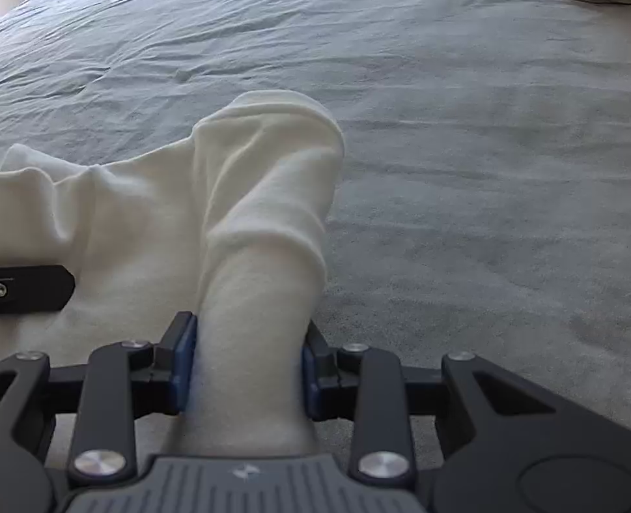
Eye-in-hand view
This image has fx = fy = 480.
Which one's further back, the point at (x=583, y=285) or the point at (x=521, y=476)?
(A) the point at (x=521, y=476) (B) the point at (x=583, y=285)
B
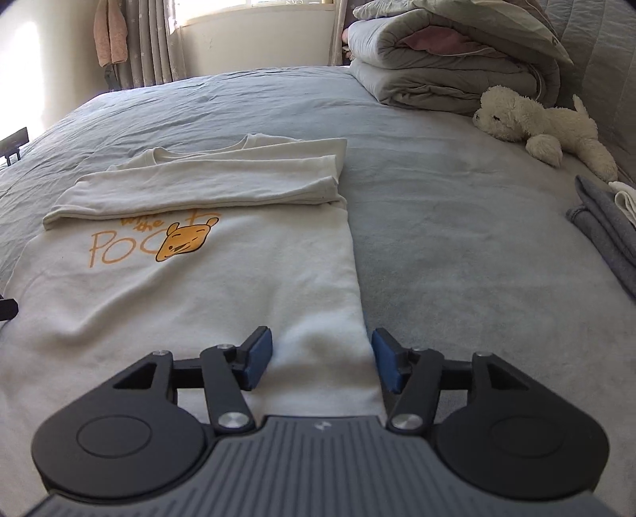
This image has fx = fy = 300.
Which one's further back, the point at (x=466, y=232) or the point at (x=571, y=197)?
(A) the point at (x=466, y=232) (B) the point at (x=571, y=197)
B
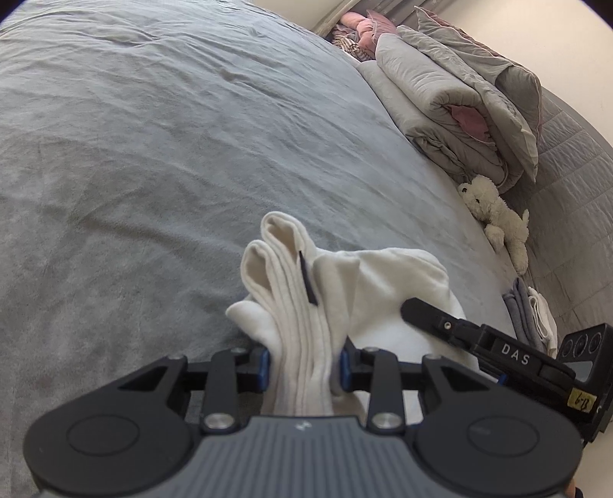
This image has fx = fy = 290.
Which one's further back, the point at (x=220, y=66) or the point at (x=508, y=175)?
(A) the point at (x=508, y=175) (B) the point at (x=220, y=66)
A
